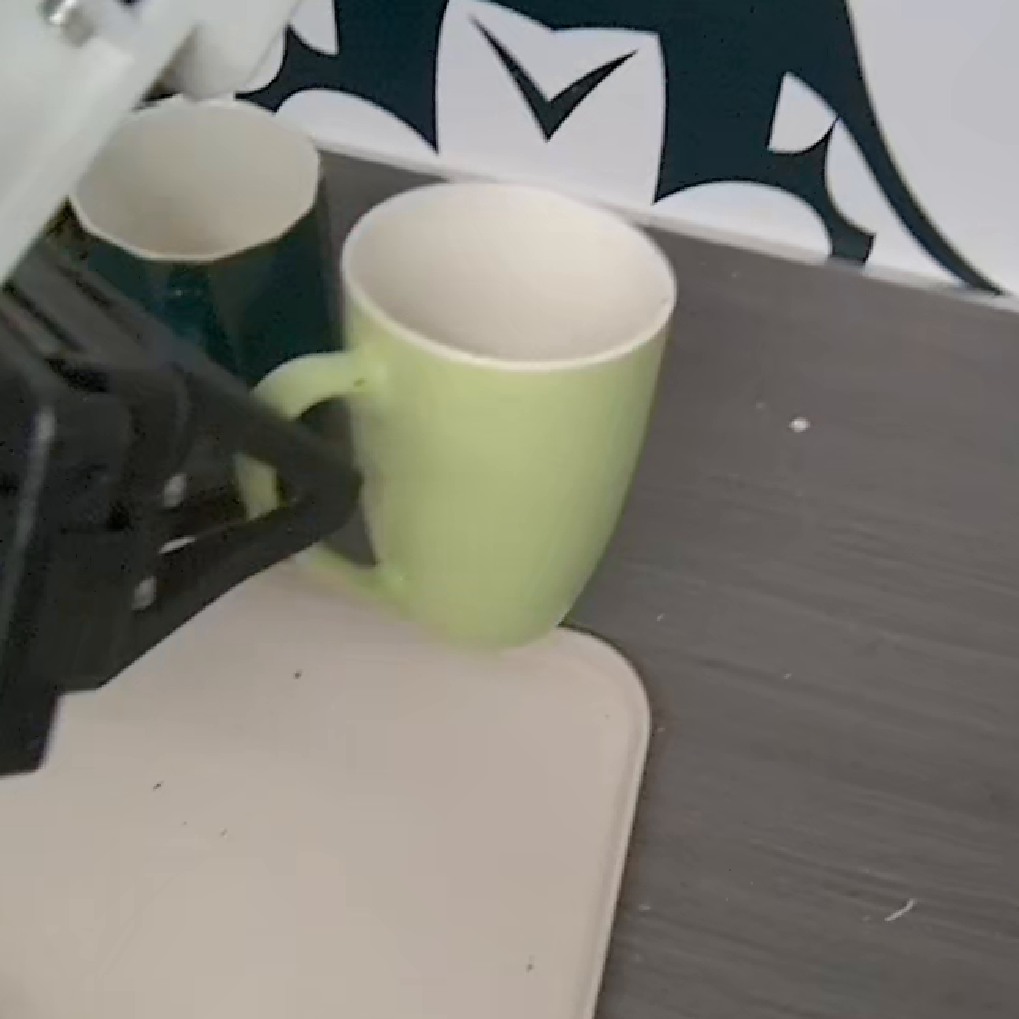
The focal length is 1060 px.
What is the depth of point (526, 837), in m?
0.366
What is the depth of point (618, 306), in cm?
28.4
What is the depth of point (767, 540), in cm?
44.4
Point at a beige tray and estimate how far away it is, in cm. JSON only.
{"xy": [150, 988], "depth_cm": 33.4}
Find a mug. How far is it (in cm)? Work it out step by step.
Position in the image: (507, 300)
Edges: (369, 593), (567, 197)
Size in the image = √((567 - 369)² + (593 - 197)²) = 443 px
Physical size ≈ 11.6 cm
Depth = focal length · physical size / size in the image = 1060 · 11.6 / 443 = 27.8 cm
